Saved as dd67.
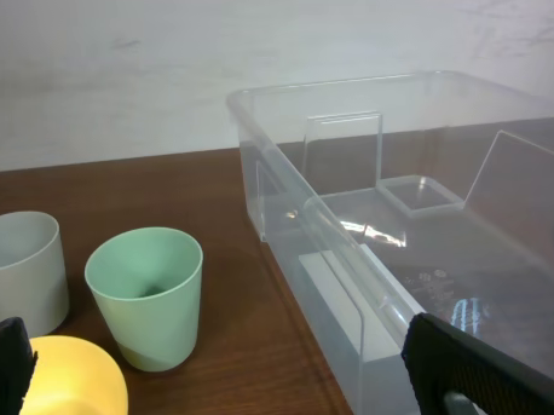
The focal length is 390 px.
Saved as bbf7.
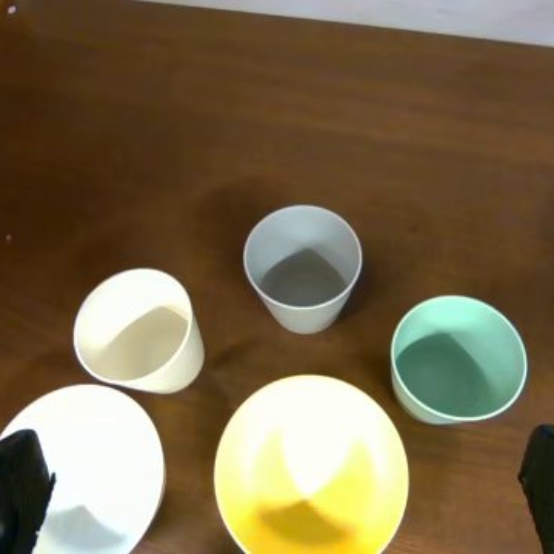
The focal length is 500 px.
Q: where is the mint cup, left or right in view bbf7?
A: right
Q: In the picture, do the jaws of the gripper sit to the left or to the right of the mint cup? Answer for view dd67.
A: right
